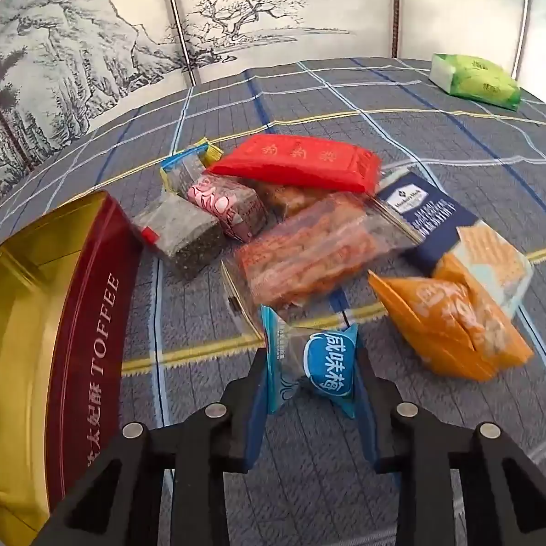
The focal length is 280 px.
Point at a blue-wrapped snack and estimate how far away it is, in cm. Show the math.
Position in the image: (315, 359)
Endpoints: (267, 360), (354, 363)
Size in the image = sqrt((354 - 267)^2 + (363 - 360)^2) = 87 px
Actual size: about 3.5 cm
Depth = focal length * actual size / size in the image = 280 * 3.5 / 87 = 11.3 cm
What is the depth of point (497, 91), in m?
0.28
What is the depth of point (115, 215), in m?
0.14
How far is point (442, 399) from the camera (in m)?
0.12
